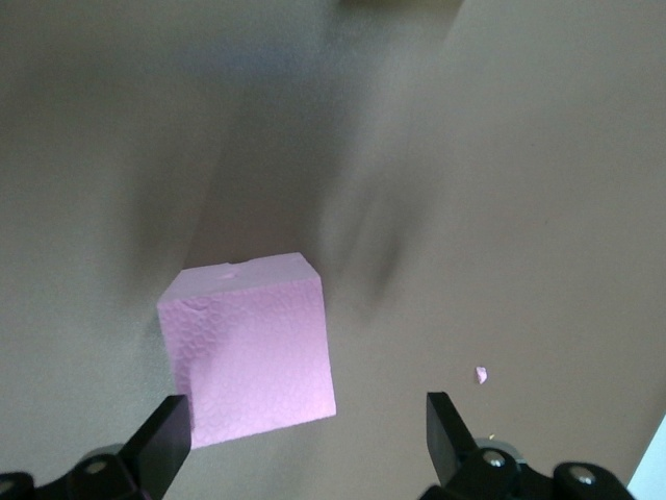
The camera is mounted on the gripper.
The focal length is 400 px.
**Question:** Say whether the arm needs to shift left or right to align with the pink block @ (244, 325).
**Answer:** left

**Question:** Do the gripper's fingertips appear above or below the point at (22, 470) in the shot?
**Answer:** above

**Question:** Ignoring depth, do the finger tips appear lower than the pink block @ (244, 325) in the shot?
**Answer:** yes

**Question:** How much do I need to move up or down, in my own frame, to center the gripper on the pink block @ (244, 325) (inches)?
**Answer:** up 1.3

